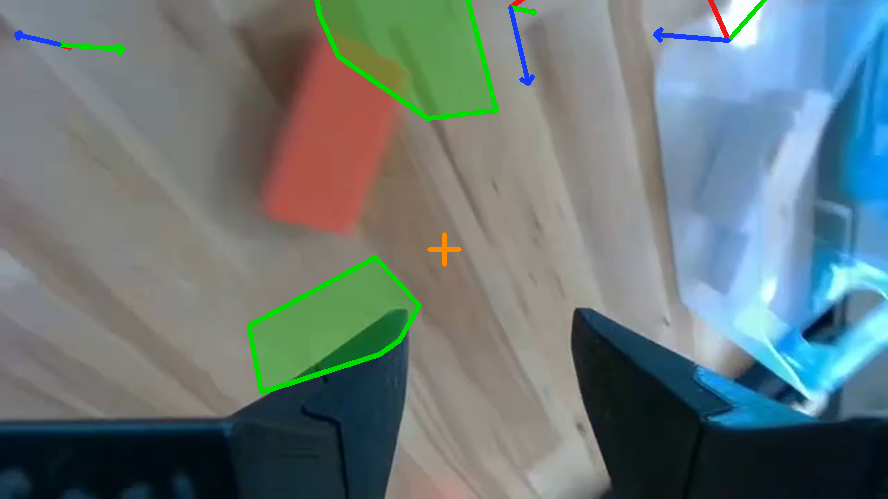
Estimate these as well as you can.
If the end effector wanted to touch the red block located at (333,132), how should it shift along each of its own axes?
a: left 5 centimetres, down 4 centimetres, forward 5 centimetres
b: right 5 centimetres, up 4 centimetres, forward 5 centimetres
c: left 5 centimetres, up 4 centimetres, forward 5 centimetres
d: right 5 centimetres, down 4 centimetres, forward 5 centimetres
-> c: left 5 centimetres, up 4 centimetres, forward 5 centimetres
